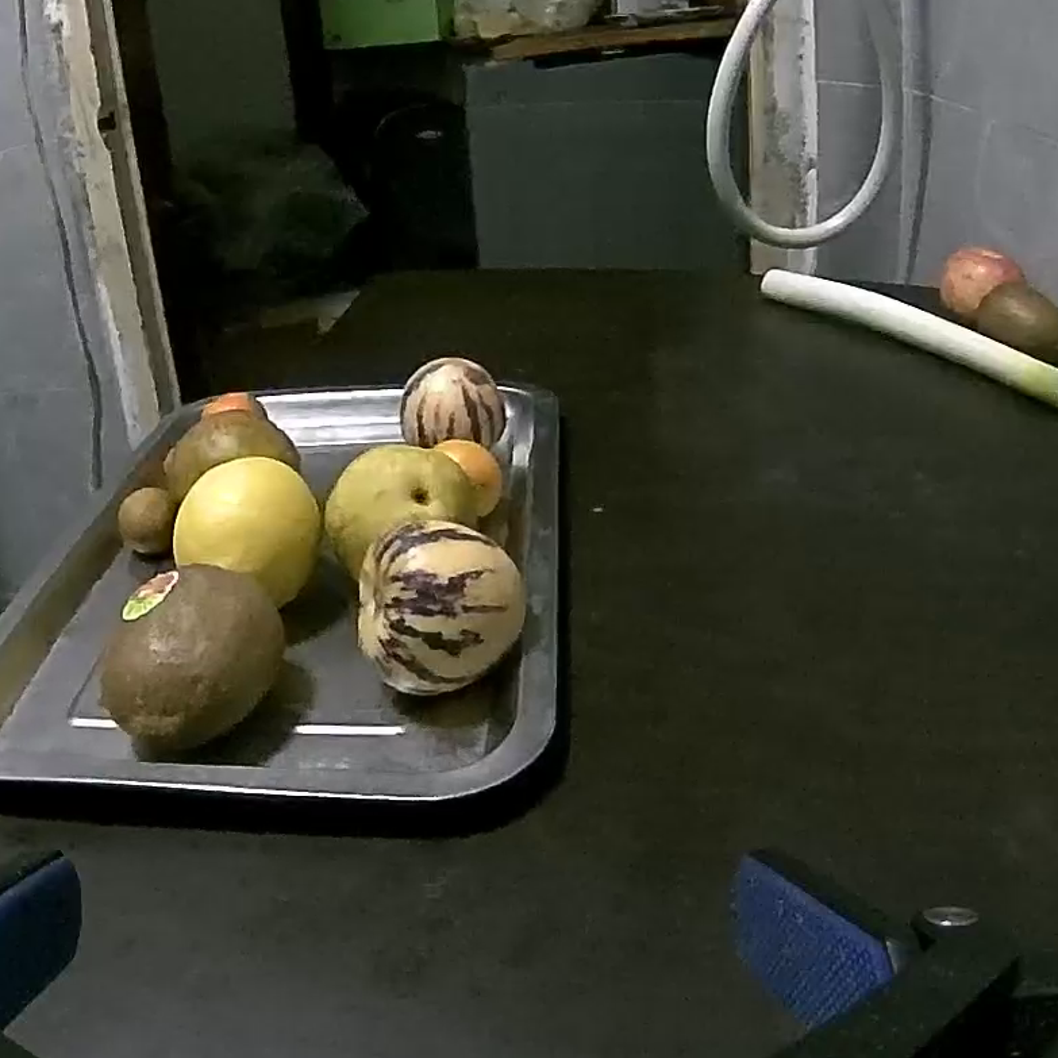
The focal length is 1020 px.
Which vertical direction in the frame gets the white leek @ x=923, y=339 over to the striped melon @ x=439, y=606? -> Down.
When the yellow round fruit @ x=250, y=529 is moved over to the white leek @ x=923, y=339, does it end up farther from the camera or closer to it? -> Farther.
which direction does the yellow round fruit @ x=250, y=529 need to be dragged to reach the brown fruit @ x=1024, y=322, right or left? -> Right.
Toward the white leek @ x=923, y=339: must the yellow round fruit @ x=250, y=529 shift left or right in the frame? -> Right.
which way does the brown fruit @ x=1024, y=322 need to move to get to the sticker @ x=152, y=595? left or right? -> Left.
